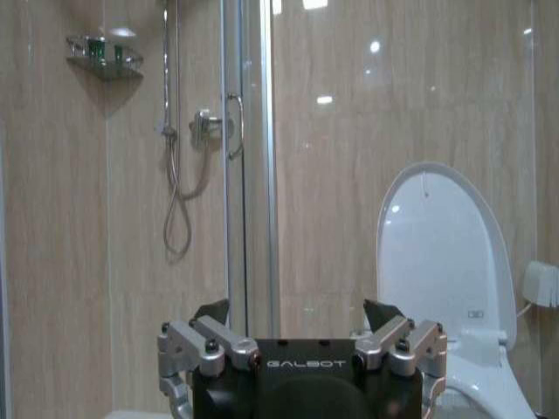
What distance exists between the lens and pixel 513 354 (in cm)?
115.6

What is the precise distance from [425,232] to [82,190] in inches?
56.39

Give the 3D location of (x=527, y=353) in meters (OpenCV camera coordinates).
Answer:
(0.991, 0.428, 1.150)

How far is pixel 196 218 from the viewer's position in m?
1.362

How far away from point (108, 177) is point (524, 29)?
1923mm

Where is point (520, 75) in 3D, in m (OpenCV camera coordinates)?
(0.972, -0.422, 1.164)

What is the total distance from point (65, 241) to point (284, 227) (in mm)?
934

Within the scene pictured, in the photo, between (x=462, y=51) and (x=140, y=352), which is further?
(x=140, y=352)

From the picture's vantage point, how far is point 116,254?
55.61 inches

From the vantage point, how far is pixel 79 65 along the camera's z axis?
4.168 feet

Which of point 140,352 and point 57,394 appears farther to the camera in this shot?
point 140,352

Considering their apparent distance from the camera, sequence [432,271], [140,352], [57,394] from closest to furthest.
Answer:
[432,271] → [57,394] → [140,352]

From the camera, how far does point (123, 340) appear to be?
1.402m

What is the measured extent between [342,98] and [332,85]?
2.49 inches

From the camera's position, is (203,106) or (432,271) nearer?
(432,271)

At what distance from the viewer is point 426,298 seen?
93.6cm

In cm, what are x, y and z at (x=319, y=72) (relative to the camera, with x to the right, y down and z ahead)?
(16.4, -47.8, 128.8)

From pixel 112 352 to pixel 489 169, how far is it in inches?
72.70

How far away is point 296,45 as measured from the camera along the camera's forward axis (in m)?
1.302

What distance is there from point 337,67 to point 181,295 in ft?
3.541

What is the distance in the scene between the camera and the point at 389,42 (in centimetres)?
124.1

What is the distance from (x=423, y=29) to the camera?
4.005ft

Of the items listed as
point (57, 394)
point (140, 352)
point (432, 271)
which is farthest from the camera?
point (140, 352)
